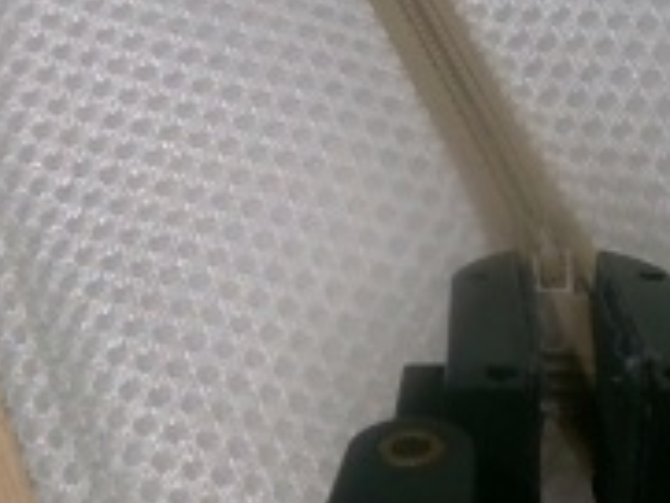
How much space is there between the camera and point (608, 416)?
0.082 m

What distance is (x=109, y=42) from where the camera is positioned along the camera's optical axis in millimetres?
147

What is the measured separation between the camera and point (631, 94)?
12.7 centimetres

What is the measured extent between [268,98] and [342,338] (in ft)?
0.168

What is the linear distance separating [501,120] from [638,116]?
0.023m

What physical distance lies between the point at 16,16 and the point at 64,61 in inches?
0.54

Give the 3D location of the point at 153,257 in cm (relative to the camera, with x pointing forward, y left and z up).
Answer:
(13.6, 2.8, -0.1)

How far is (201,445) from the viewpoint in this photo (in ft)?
0.339

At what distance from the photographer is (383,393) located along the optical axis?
0.100m

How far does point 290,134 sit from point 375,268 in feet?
0.111

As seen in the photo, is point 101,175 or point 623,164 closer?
point 623,164

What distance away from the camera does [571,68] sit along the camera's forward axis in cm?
13.1

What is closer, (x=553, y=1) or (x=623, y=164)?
(x=623, y=164)

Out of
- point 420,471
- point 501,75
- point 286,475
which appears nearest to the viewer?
point 420,471

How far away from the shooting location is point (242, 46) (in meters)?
0.143

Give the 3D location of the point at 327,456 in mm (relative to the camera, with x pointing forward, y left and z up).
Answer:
(99, 1, -25)

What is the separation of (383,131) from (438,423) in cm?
5.8

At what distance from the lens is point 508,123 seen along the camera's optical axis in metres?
0.119

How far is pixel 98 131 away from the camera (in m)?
0.144

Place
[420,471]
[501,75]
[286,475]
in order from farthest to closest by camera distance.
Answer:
[501,75], [286,475], [420,471]

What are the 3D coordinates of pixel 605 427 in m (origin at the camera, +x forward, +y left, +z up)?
(0.085, -0.030, -0.019)

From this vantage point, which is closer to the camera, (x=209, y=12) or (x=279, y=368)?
(x=279, y=368)

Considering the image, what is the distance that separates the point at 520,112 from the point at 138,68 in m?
0.066
